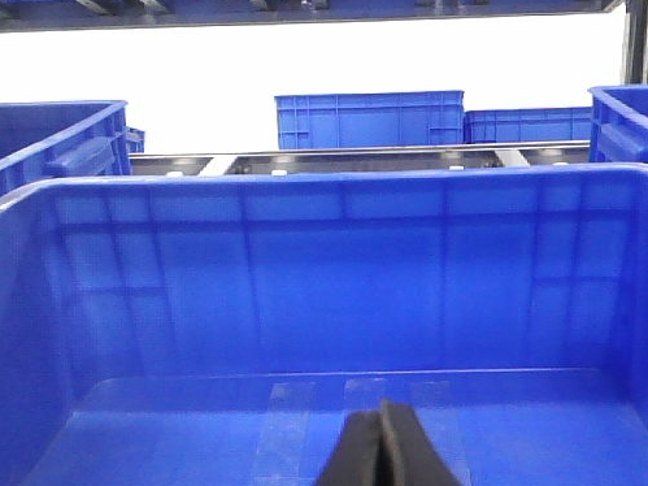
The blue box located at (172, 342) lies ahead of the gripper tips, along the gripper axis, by 329 millimeters.
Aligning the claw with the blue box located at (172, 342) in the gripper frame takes 147 millimeters left and 135 millimeters down.
